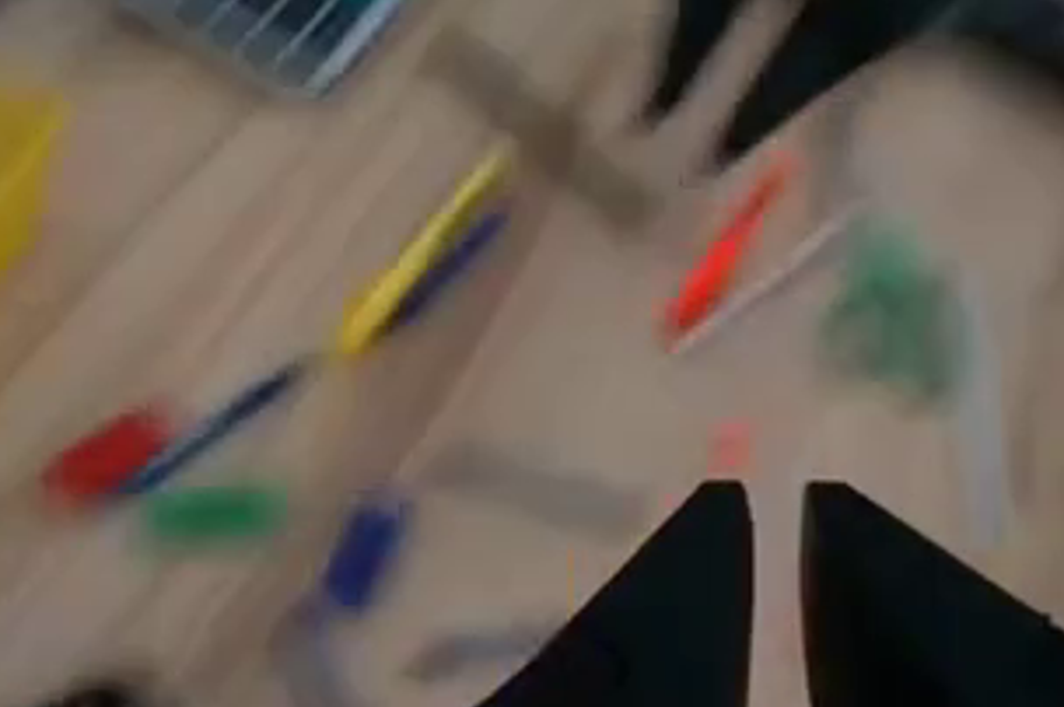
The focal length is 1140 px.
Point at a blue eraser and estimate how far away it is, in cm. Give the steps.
Pixel: (372, 533)
Edge pixels: (339, 606), (388, 498)
Size in the image = √((388 - 339)² + (606 - 498)²) = 119 px
Physical size ≈ 4.5 cm
Depth = focal length × physical size / size in the image = 1140 × 4.5 / 119 = 43.1 cm
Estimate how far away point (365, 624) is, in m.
0.416
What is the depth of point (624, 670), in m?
0.068
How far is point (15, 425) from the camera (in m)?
0.413
